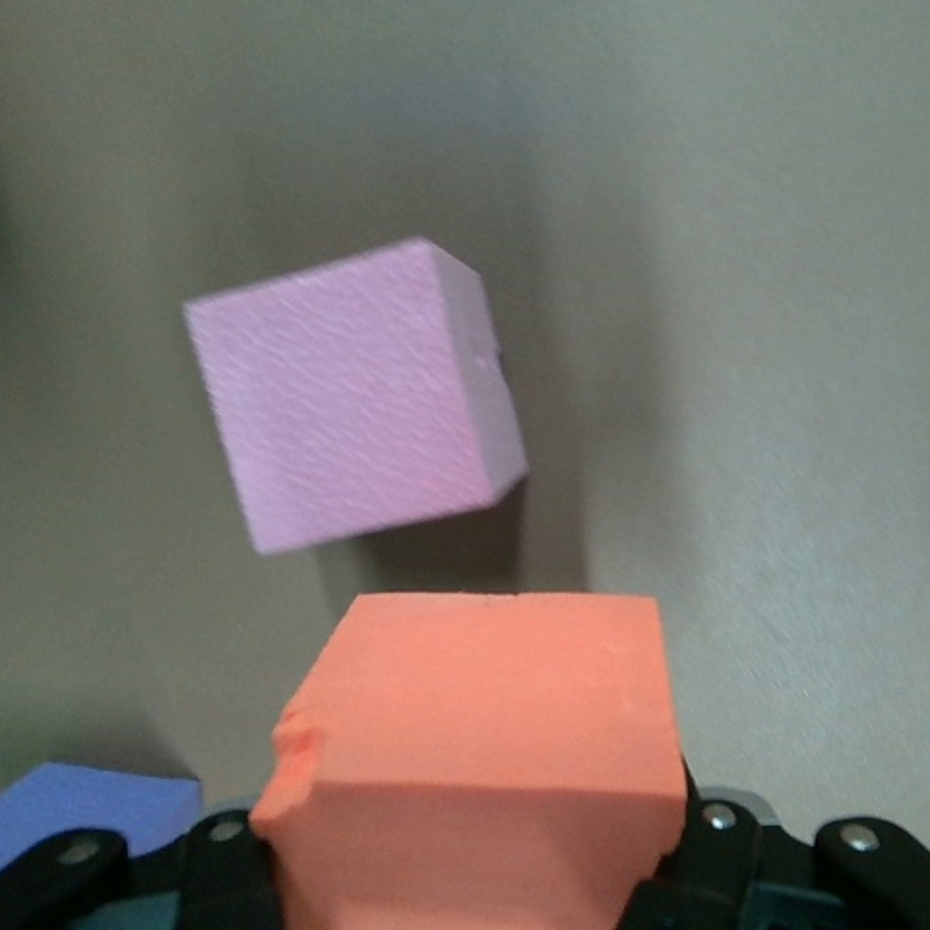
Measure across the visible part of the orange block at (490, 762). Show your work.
True size ~ 6.0 cm
Endpoints: (279, 762), (681, 762)
Size in pixels = 681 - 279 = 402 px
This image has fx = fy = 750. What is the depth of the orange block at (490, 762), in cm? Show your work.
Depth = focal length * true size / size in pixels = 750 * 6.0 / 402 = 11.2 cm
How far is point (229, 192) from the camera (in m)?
0.227
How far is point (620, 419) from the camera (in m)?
0.224
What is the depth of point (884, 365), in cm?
21.4
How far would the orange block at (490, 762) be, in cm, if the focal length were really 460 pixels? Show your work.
Depth = focal length * true size / size in pixels = 460 * 6.0 / 402 = 6.9 cm
